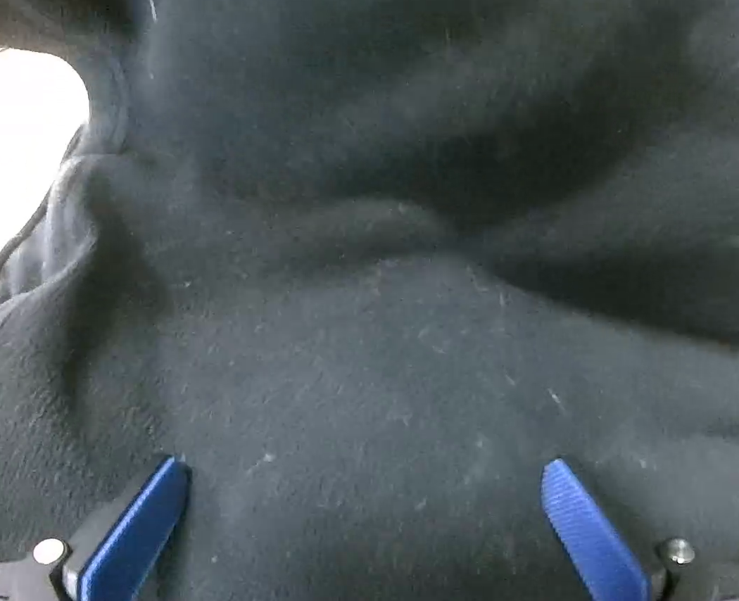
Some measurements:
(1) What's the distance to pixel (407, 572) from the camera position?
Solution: Around 9.3 cm.
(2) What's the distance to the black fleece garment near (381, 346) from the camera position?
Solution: Around 12.7 cm.
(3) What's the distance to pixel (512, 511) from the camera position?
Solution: Around 10.3 cm.
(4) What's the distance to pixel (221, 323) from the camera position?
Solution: Around 12.9 cm.
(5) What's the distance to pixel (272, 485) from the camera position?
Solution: Around 10.4 cm.
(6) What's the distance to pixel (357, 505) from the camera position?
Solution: Around 10.2 cm.
